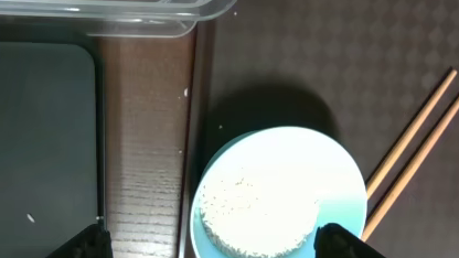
Relative to the jaws, the side-to-side position of the dark brown serving tray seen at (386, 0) is 133 mm right.
In the pointing direction, the distance still to close between the jaws and the dark brown serving tray is 212 mm.
